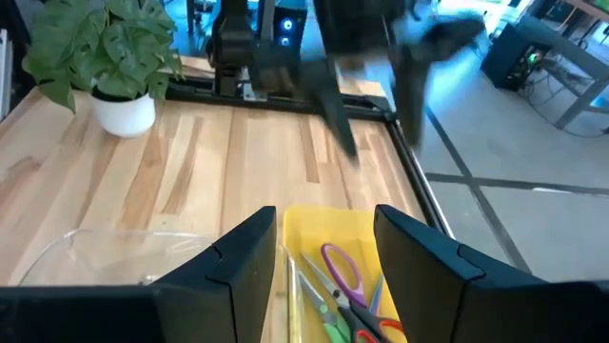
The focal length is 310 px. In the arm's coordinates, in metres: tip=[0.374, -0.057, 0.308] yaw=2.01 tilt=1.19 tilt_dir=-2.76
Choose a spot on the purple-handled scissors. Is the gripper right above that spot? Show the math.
Purple-handled scissors: pixel (354, 293)
Going straight down, the gripper lands: below the image
Error right in the image ~ 0.106 m
Error up in the image ~ 0.126 m
Image right, in the arm's axes = (cos(yaw), sin(yaw)) = (cos(2.01), sin(2.01)) = (-0.425, 0.905)
Image up, in the arm's axes = (-sin(yaw), cos(yaw)) = (-0.905, -0.425)
Move = error right * image right + error up * image up = 0.106 * (-0.425, 0.905) + 0.126 * (-0.905, -0.425) = (-0.159, 0.042) m
Target = tip + move = (0.374, -0.057) + (-0.159, 0.042) = (0.215, -0.015) m
Length of the move = sqrt((-0.159)**2 + 0.042**2) = 0.164 m
Lined up (within 0.02 m)? 0.164 >= 0.02, so no
